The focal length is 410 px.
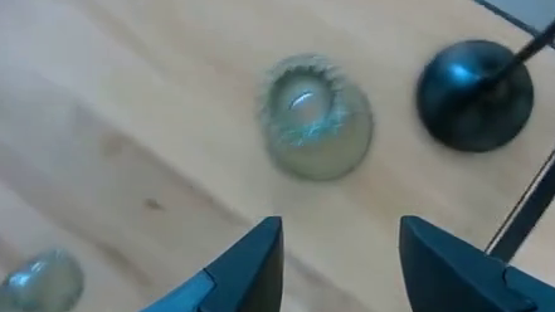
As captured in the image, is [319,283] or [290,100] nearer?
[290,100]

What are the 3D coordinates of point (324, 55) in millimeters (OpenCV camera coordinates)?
(30, -64, 263)

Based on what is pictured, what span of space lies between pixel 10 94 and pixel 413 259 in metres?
0.511

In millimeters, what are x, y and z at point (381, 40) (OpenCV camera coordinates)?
(66, -73, 256)

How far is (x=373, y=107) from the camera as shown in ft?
0.834

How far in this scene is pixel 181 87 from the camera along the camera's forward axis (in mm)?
280

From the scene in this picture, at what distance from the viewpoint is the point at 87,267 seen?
1.457 ft

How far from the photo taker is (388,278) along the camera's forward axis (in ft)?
0.801

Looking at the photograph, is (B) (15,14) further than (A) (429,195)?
Yes

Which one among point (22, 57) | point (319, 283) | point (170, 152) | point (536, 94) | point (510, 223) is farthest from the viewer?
point (22, 57)

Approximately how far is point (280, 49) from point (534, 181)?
0.582ft

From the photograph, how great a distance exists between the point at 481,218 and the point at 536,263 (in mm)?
184

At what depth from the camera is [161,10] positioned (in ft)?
0.942

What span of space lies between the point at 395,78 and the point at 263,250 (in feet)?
0.654

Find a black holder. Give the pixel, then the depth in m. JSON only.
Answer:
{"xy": [473, 94], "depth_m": 0.224}

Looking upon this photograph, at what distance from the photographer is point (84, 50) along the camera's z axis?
1.526ft

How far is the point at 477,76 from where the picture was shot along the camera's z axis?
0.224 metres

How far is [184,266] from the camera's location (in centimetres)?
42.5
